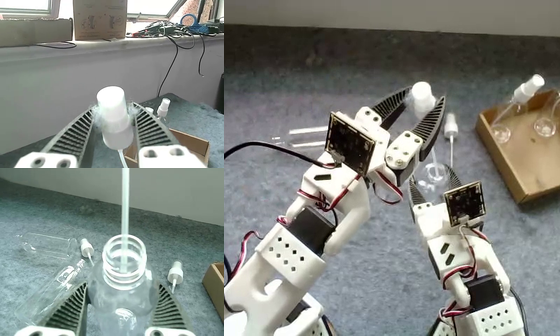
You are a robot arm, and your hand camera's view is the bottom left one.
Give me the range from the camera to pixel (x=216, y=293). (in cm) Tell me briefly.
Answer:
The image puts pixel (x=216, y=293) at a depth of 22.3 centimetres.
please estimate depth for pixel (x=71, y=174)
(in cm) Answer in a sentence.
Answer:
As far as I can tell, pixel (x=71, y=174) is 47.5 centimetres from the camera.
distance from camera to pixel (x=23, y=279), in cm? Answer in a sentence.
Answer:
As far as I can tell, pixel (x=23, y=279) is 25.3 centimetres from the camera.
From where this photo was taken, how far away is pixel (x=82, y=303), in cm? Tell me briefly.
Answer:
From the lens, pixel (x=82, y=303) is about 10.0 centimetres away.
